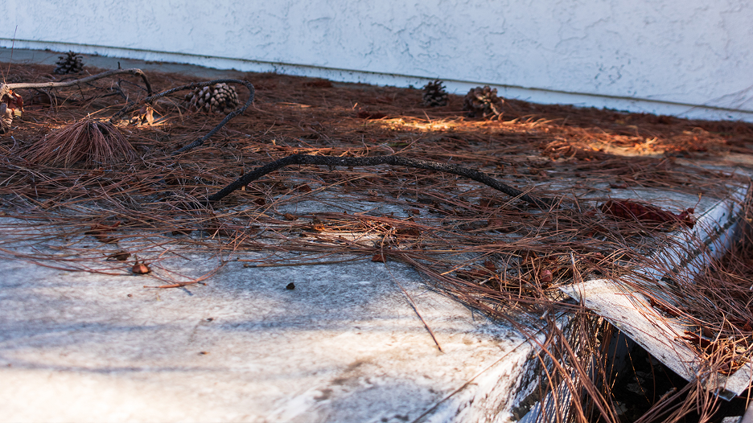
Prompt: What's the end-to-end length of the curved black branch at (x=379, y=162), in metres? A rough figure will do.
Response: 0.41 metres

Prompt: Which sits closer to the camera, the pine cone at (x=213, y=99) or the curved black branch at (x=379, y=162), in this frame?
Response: The curved black branch

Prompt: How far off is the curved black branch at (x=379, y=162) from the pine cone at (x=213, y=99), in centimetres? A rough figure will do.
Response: 69 centimetres

